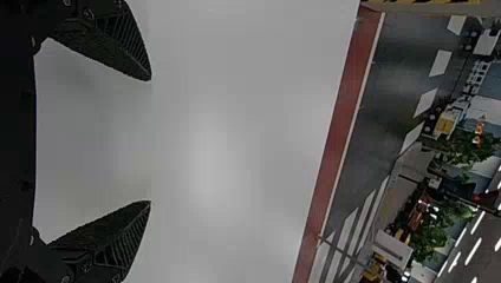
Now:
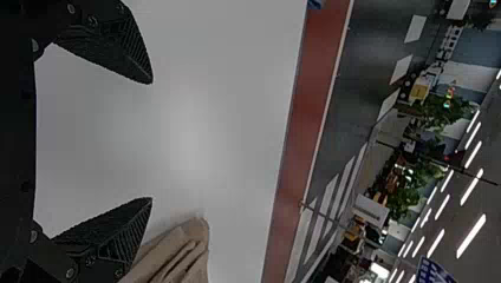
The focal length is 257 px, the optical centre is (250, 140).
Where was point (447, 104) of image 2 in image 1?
[476, 140]
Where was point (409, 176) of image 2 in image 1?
[434, 214]
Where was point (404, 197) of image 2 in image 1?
[429, 237]
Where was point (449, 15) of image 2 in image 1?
[476, 51]
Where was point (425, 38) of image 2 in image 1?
[451, 72]
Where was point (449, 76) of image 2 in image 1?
[477, 111]
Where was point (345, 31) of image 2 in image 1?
[370, 64]
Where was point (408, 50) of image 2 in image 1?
[433, 83]
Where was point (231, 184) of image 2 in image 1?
[263, 227]
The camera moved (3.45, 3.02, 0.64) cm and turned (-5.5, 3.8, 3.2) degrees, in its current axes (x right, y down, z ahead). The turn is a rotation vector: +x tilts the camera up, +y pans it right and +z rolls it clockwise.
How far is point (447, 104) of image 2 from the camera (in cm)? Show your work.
Same point in image 1: (476, 140)
Lens distortion: small
With the camera's turn undone = (476, 140) rotated by (5.5, -3.8, -3.2) degrees = (448, 104)
Shift in x = 448 - 447 = 1 px, too small to triangulate
Depth by eye: about 760.2 cm
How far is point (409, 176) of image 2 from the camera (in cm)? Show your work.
Same point in image 1: (434, 214)
Lens distortion: small
With the camera's turn undone = (434, 214) rotated by (5.5, -3.8, -3.2) degrees = (409, 176)
Shift in x = 409 - 409 = 0 px, too small to triangulate
Depth by eye: about 1020.9 cm
